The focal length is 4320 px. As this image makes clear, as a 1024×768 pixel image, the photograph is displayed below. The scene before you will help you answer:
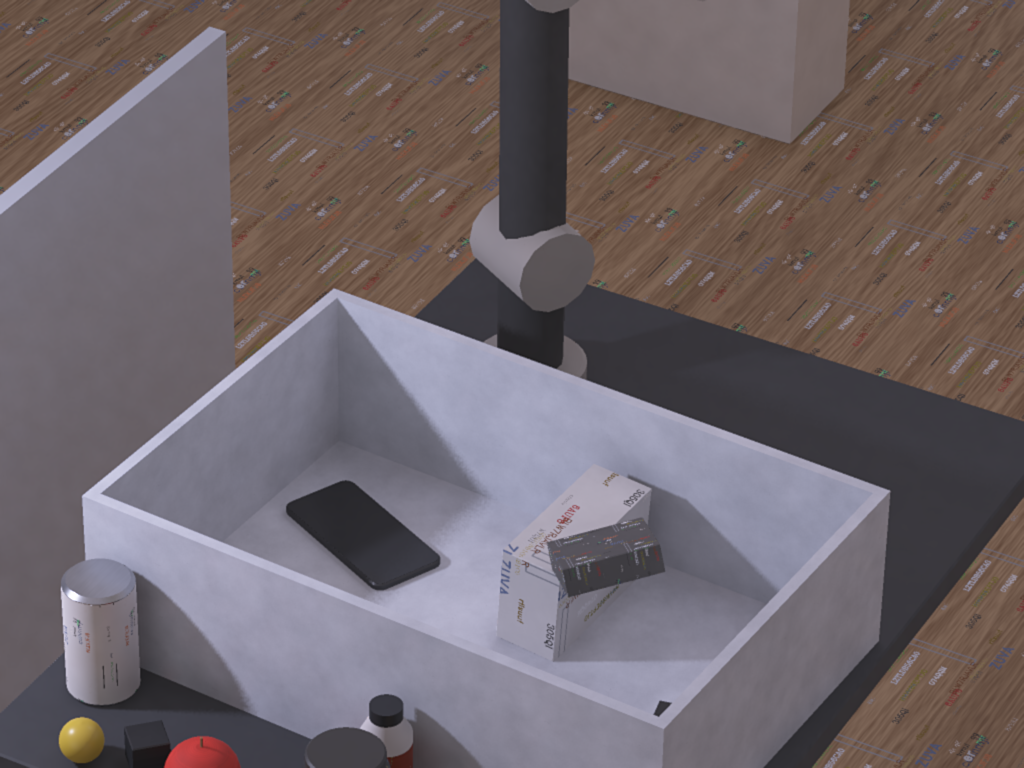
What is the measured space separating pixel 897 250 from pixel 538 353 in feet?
5.086

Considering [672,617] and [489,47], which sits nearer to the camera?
[672,617]

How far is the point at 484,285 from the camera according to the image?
14.577 feet

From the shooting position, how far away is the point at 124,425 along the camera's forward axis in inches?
180.75

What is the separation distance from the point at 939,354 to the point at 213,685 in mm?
1842

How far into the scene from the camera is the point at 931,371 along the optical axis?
5468 millimetres

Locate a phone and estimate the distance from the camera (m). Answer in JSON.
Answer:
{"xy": [363, 535], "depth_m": 4.069}

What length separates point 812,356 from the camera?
4.344 metres

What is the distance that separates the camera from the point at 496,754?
3716 mm

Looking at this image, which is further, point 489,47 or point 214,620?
point 489,47

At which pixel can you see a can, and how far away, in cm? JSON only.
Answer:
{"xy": [100, 632], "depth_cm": 382.0}

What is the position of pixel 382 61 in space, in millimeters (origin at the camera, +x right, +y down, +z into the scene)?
(-182, -454, 6085)

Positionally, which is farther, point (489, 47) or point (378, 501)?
point (489, 47)

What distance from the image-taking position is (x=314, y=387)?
4132 mm

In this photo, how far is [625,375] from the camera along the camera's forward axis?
4.312 metres

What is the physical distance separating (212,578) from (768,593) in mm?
536

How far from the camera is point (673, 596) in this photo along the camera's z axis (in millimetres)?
4011

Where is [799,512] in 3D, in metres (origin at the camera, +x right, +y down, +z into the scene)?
(0.261, 0.117, 3.925)

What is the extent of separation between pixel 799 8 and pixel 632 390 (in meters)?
1.609
